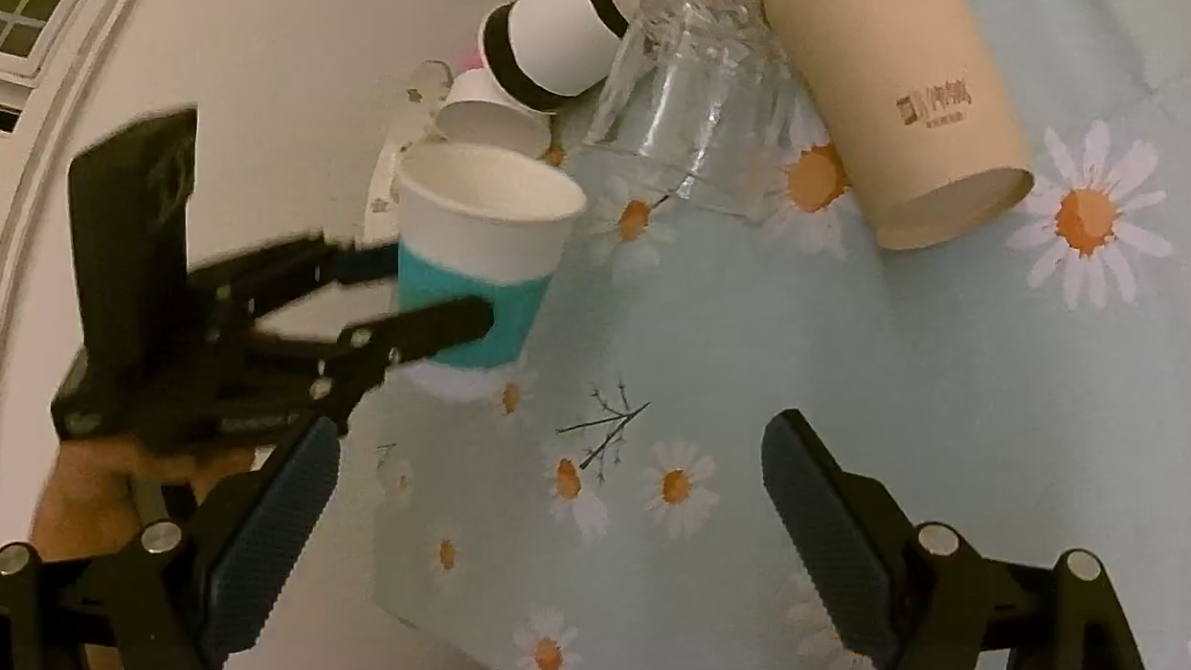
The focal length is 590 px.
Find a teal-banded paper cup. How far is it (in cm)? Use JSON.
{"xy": [484, 218], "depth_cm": 20.0}
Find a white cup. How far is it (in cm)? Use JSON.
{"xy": [474, 114], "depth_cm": 35.2}
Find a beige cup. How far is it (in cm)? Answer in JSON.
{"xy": [863, 2], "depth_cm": 12.7}
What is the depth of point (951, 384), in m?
0.14
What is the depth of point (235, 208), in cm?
76.6
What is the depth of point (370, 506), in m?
0.75
